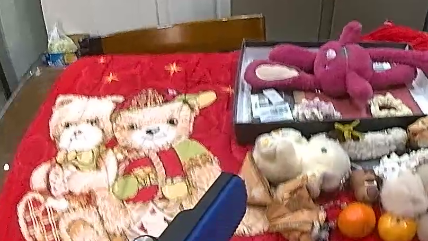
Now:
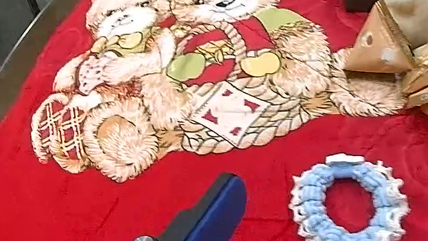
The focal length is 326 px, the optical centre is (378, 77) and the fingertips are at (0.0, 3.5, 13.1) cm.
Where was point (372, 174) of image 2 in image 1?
out of view
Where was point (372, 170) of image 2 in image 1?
out of view
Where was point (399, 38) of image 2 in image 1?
[263, 180]
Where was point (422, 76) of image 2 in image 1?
[278, 209]
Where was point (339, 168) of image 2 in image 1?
out of view
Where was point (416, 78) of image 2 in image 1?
[274, 210]
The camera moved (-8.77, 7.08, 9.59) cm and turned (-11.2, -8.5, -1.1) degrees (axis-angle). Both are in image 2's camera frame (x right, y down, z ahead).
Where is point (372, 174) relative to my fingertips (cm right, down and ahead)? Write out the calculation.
In image 1: out of view, so can't triangulate
Estimated depth ≈ 18.3 cm
Right of the camera ≈ -0.4 cm
Down from the camera ≈ 5.6 cm
From the fingertips = (right, down, depth) - fingertips = (-0.4, 5.6, 18.3) - (0.0, 3.5, 13.1) = (-0.4, 2.1, 5.2) cm
Would the fingertips close on that exact spot? no
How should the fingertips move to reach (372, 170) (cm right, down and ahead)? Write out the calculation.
In image 1: out of view, so can't triangulate
Estimated depth ≈ 18.6 cm
Right of the camera = (x - centre x) * depth / focal length = (372 - 378) * 18.6 / 326 = -0.3 cm
Down from the camera = (y - centre y) * depth / focal length = (170 - 77) * 18.6 / 326 = 5.3 cm
From the fingertips = (right, down, depth) - fingertips = (-0.3, 5.3, 18.6) - (0.0, 3.5, 13.1) = (-0.3, 1.8, 5.5) cm
Would the fingertips close on that exact spot? no
